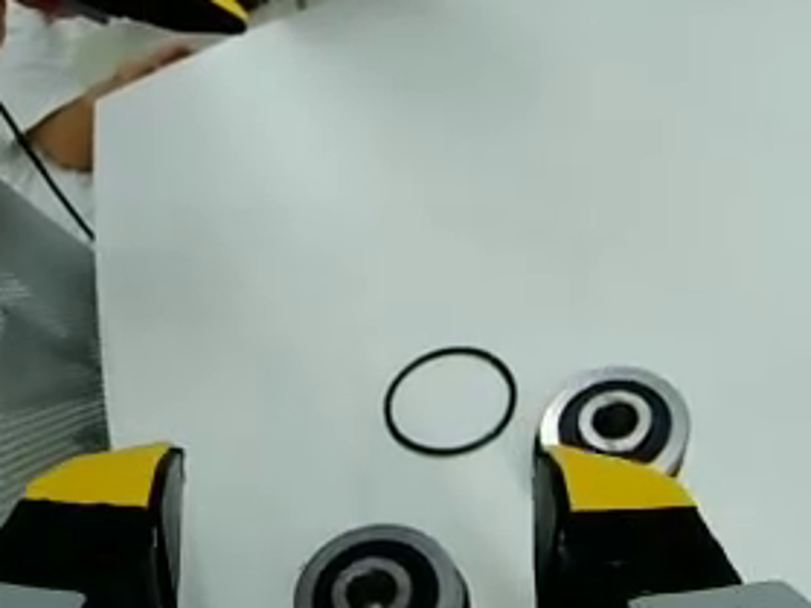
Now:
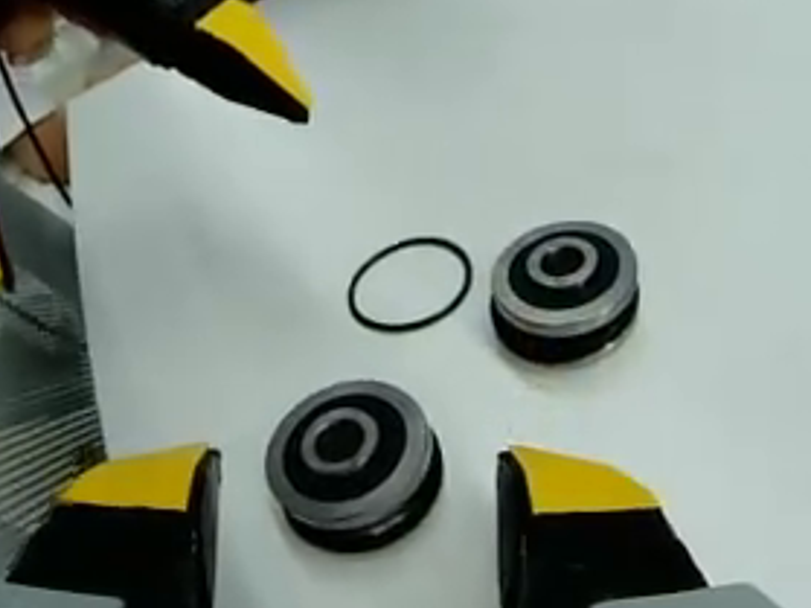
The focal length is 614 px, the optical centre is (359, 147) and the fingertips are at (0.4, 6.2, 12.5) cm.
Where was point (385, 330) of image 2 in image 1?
[420, 450]
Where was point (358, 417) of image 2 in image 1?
[391, 568]
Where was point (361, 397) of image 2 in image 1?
[393, 544]
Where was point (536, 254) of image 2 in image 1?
[588, 409]
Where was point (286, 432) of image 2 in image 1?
[316, 570]
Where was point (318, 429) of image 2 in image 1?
[349, 576]
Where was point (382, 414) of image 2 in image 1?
[413, 564]
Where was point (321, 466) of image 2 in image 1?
out of view
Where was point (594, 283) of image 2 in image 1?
[642, 445]
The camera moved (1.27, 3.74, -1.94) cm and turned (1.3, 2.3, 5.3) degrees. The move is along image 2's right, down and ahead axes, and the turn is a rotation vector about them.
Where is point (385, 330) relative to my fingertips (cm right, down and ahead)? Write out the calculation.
Match in image 1: (420, 450)
Lens distortion: too large to triangulate
Estimated depth ≈ 19.2 cm
Right of the camera ≈ 0.8 cm
Down from the camera ≈ 5.9 cm
Offset = (right, down, depth) − fingertips = (0.8, 5.9, 19.2) − (0.4, 6.2, 12.5) = (0.4, -0.3, 6.7) cm
Between the fingers? no
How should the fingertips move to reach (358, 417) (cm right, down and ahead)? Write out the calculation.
Match in image 1: (391, 568)
Lens distortion: too large to triangulate
Estimated depth ≈ 14.1 cm
Right of the camera ≈ 0.0 cm
Down from the camera ≈ 6.6 cm
Offset = (right, down, depth) − fingertips = (0.0, 6.6, 14.1) − (0.4, 6.2, 12.5) = (-0.4, 0.4, 1.6) cm
Between the fingers? no
